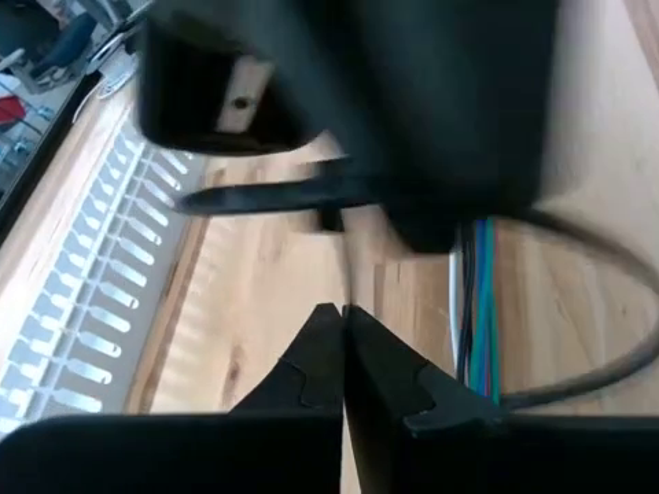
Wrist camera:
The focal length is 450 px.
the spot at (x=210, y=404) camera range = 193 mm
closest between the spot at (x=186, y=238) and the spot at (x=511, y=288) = the spot at (x=511, y=288)
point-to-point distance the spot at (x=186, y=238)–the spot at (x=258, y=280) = 83 mm
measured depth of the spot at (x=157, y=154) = 273 mm
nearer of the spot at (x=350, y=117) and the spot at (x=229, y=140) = the spot at (x=350, y=117)
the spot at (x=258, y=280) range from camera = 219 mm
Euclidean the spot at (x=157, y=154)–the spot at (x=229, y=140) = 151 mm
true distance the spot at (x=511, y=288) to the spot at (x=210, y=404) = 133 mm
